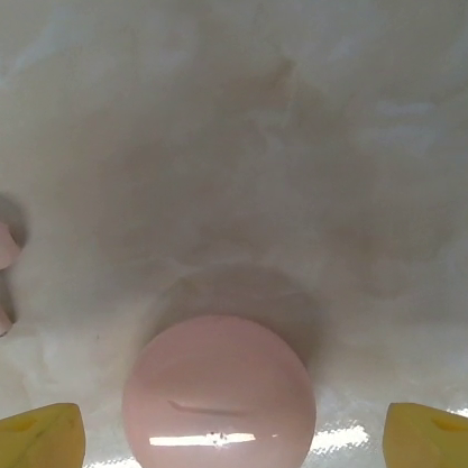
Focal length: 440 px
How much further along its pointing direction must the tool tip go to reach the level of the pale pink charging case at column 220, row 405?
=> ~1.0 cm
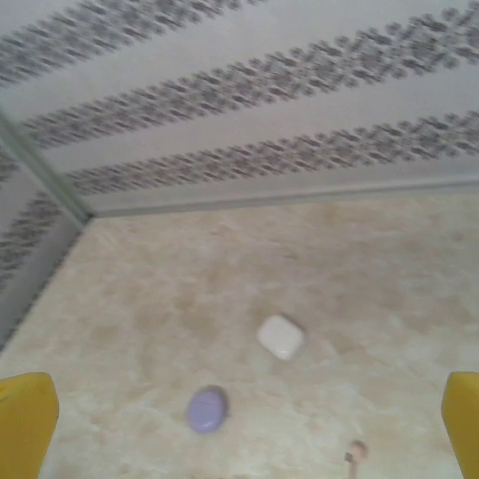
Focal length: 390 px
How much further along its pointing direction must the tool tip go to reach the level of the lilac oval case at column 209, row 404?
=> ~26.8 cm
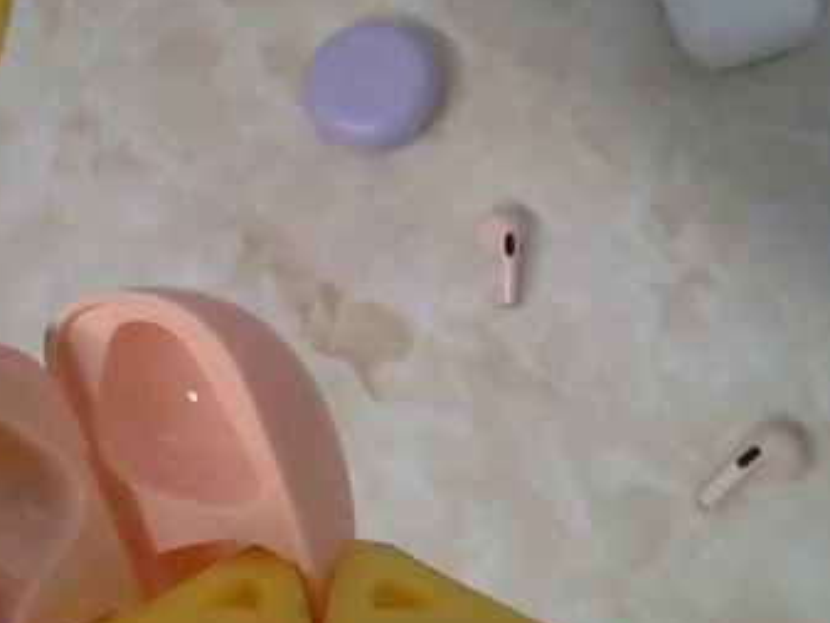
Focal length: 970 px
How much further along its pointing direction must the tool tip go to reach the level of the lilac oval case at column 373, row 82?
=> ~26.3 cm
